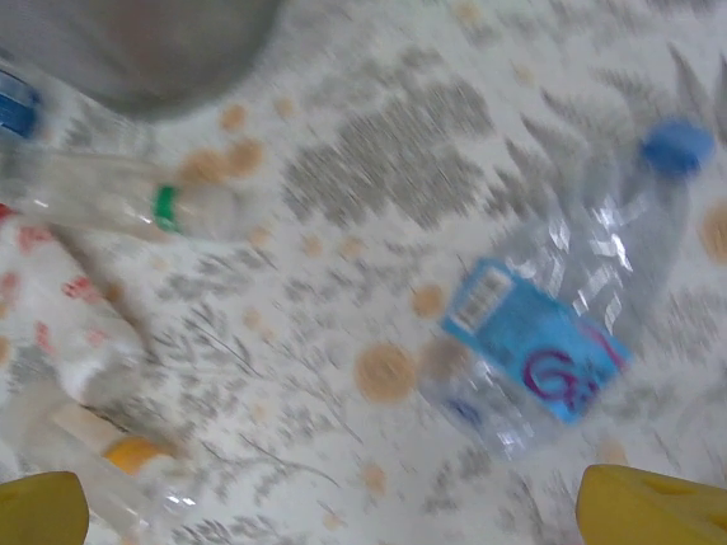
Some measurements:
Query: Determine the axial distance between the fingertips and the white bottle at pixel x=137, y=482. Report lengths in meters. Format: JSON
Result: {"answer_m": 0.171}
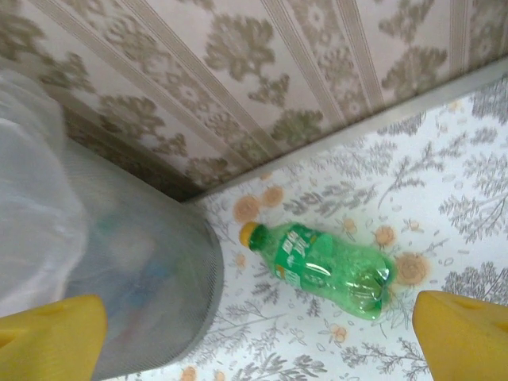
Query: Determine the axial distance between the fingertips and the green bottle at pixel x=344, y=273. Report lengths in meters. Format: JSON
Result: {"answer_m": 0.140}
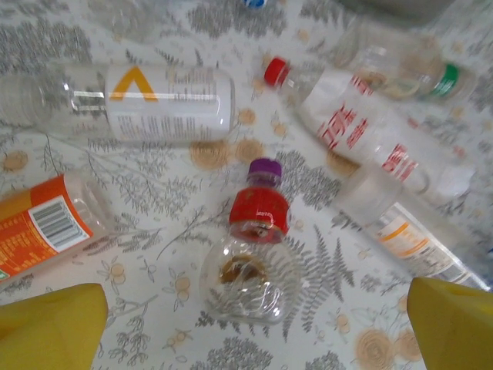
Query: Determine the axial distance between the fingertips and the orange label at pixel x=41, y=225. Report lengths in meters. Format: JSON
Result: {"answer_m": 0.101}
